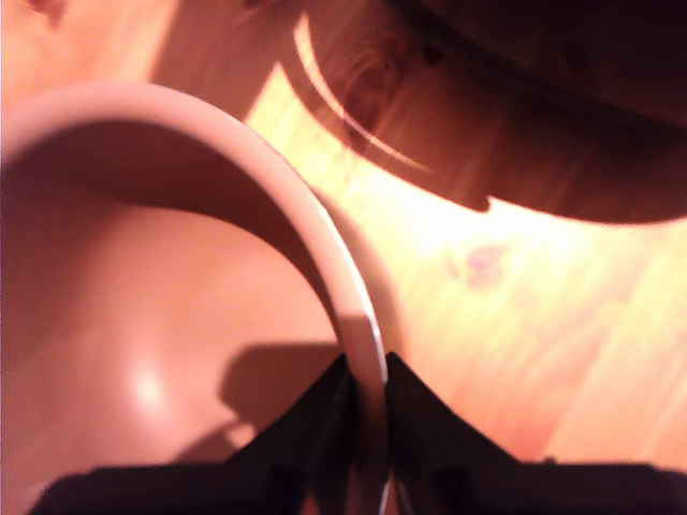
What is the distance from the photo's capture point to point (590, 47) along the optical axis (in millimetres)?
240

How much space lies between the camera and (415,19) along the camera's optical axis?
0.25 meters

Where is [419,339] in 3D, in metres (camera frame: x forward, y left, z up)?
(0.243, -0.036, -0.042)

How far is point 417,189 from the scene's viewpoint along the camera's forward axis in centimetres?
24.8

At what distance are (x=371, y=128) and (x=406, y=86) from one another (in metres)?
0.03

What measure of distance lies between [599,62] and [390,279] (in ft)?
0.48

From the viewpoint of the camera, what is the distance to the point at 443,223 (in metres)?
0.24

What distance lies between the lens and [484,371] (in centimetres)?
23.8

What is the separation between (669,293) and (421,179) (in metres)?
0.13

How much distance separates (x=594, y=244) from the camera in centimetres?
23.5

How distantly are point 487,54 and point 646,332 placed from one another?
0.511 ft

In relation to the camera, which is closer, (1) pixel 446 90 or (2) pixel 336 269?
(2) pixel 336 269

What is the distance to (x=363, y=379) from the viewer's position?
113 mm

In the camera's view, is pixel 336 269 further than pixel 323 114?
No

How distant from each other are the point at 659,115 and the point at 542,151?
5.6 cm

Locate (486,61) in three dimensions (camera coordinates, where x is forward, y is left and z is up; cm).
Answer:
(24.7, -7.0, 9.8)

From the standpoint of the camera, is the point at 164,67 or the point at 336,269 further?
the point at 164,67

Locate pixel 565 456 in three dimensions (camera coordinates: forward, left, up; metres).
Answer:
(0.232, -0.103, -0.096)

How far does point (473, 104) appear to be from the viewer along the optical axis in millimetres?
246

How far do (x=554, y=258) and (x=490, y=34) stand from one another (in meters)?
0.12

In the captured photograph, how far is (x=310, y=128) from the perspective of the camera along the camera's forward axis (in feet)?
0.84
